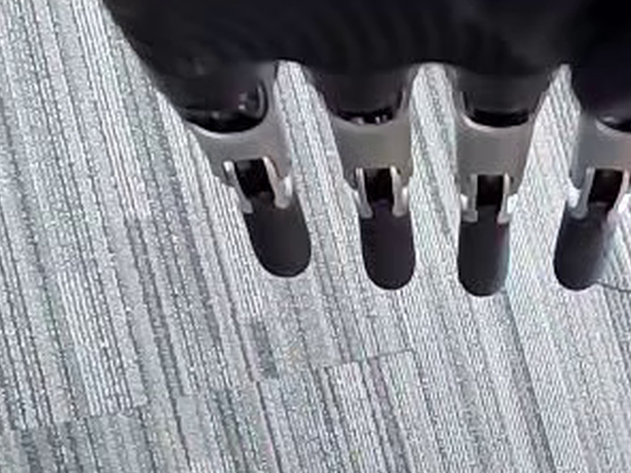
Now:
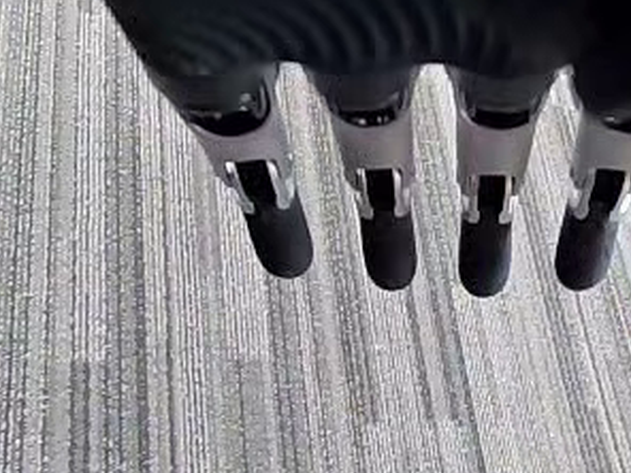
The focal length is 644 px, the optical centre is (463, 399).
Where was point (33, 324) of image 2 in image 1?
[82, 189]
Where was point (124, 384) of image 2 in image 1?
[173, 235]
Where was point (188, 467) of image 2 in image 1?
[244, 303]
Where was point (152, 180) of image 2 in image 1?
hidden
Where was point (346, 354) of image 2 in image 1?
hidden
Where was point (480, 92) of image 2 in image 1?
on the gripper
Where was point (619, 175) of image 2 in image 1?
on the gripper
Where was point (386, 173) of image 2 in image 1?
on the gripper
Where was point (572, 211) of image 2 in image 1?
on the gripper
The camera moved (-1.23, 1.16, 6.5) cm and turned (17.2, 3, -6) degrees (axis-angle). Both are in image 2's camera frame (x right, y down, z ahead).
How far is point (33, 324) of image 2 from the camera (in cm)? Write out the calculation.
Same point in image 1: (82, 189)
Lens distortion: small
Without the rotation = (82, 189) rotated by (-17.2, -3, 6) degrees = (73, 347)
Parallax in x = 73 - 33 = 40 px
Pixels from centre = 73 - 463 = -390 px
Depth = (focal length × move right - pixels from centre × move ahead) / parallax = (644 × (-1.23) - (-390) × 6.5) / 40 = (-792.12 - (-2535)) / 40 = 1742.88 / 40 = 43.6 cm
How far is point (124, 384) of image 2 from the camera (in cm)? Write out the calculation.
Same point in image 1: (173, 235)
Lens distortion: small
Without the rotation = (173, 235) rotated by (-17.2, -3, 6) degrees = (152, 399)
Parallax in x = 152 - 124 = 28 px
Pixels from centre = 152 - 463 = -311 px
Depth = (focal length × move right - pixels from centre × move ahead) / parallax = (644 × (-1.23) - (-311) × 6.5) / 28 = (-792.12 - (-2021.5)) / 28 = 1229.38 / 28 = 43.9 cm
